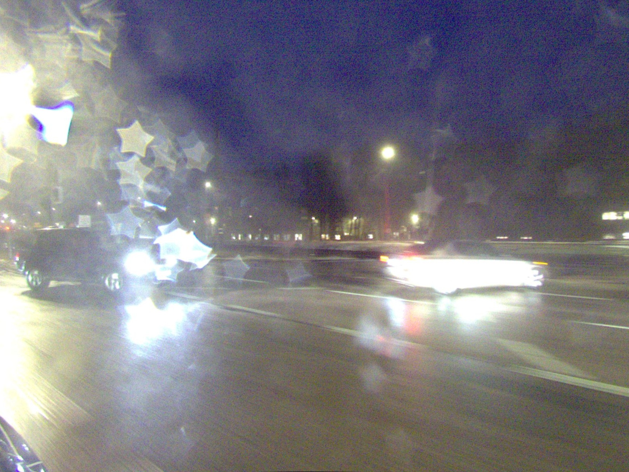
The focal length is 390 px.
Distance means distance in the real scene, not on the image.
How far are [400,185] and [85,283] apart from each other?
5054 cm

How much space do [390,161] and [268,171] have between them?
28.9m

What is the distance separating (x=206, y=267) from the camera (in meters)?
19.1

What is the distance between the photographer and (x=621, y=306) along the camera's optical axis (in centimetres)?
816

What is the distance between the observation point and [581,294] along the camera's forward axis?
31.5 feet

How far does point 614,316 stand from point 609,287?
16.7 feet

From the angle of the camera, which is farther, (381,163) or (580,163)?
(381,163)

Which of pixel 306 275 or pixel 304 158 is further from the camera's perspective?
pixel 304 158

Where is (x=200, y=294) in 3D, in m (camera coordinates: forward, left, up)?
(10.27, 2.99, -1.48)

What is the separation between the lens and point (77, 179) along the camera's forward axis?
4426cm

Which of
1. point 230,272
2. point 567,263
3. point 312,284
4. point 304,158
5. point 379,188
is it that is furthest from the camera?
point 304,158

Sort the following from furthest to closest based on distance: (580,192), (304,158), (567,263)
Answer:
1. (304,158)
2. (580,192)
3. (567,263)

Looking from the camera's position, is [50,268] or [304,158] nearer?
[50,268]

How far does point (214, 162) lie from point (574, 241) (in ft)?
114

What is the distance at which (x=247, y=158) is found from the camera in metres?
32.2

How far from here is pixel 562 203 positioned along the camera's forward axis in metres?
44.3

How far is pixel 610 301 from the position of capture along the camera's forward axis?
8.75 m

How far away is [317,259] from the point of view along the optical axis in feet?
72.8

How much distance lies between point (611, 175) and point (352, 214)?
3301cm

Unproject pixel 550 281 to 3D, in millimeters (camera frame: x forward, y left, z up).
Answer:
(12357, -7409, -1383)

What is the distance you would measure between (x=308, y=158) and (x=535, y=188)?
39.6 meters

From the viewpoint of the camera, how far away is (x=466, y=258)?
403 inches

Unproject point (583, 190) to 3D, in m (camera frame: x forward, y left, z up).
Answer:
(42.53, -29.05, 4.72)
